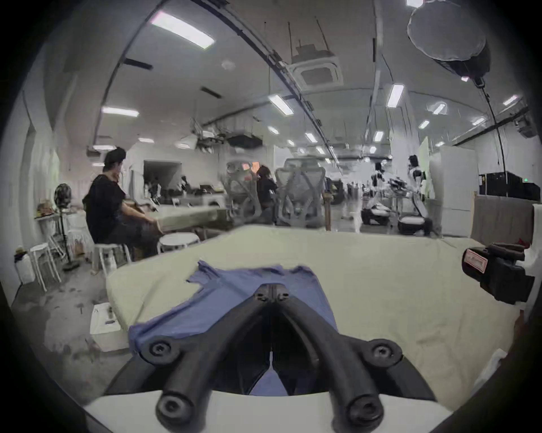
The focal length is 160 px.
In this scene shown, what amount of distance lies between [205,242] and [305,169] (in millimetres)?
1081

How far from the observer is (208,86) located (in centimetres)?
398.4

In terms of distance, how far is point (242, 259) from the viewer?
679 millimetres

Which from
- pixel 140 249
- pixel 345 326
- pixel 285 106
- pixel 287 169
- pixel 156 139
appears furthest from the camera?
pixel 156 139

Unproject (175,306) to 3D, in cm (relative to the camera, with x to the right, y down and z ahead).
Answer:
(-26.2, 24.3, 34.5)

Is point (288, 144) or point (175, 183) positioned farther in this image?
point (288, 144)

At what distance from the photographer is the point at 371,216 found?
10.786 feet

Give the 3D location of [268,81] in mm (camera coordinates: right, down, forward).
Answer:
(-94, -4304, 3919)

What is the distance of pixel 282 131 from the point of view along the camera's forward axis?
22.275ft

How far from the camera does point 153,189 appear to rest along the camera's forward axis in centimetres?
435.9

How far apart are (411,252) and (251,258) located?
812 millimetres

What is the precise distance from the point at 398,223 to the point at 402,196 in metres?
0.669

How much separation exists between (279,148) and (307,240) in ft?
22.258

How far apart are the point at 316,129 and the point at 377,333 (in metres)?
7.630

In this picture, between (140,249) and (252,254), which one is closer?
(252,254)

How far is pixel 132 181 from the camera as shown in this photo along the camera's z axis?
4180 millimetres

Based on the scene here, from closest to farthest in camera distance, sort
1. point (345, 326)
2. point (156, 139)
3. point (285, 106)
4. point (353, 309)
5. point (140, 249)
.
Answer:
point (345, 326), point (353, 309), point (140, 249), point (285, 106), point (156, 139)

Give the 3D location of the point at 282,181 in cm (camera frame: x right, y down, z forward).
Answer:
(11.5, -35.7, 159.3)

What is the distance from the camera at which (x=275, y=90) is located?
4187 mm

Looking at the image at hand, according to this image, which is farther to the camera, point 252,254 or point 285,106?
point 285,106

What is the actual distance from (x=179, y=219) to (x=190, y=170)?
560.1 centimetres

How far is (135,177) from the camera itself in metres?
4.281

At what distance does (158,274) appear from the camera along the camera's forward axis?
496mm
